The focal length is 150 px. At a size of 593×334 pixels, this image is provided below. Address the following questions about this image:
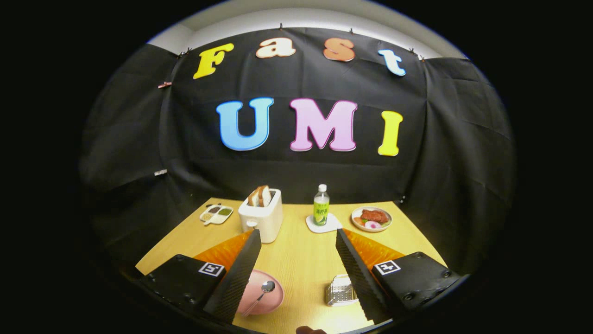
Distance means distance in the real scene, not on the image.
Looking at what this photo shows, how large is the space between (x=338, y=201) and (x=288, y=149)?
0.46 metres

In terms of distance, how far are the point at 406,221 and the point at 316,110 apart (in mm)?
793

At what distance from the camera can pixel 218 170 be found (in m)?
0.84

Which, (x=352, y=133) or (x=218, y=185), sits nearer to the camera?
(x=352, y=133)

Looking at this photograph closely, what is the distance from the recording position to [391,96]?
66.5cm

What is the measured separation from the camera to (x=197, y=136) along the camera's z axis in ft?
2.50

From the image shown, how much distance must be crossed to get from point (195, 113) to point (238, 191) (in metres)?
0.64

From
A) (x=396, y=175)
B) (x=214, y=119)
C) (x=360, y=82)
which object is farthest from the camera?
(x=396, y=175)

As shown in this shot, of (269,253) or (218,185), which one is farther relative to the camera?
(218,185)

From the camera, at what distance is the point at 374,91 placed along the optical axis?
0.66 metres

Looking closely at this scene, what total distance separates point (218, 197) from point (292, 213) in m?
0.53

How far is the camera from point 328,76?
2.112 ft

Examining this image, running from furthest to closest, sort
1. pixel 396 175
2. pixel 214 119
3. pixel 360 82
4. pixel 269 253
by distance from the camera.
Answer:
pixel 396 175 → pixel 214 119 → pixel 360 82 → pixel 269 253

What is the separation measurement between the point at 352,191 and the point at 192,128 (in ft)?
3.61

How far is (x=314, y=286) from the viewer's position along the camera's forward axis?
30.9 cm

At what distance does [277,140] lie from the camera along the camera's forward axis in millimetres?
771

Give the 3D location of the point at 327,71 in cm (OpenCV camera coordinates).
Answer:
(14.4, -62.5, 63.2)

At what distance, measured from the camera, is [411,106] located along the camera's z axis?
0.68 meters

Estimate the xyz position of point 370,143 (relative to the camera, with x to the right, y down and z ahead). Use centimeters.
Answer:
(38.8, -18.9, 76.8)

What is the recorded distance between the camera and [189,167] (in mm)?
840

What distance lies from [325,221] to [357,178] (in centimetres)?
37.7

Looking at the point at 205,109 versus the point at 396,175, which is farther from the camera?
the point at 396,175

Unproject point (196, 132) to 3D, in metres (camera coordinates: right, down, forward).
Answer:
(-0.652, -0.289, 0.755)
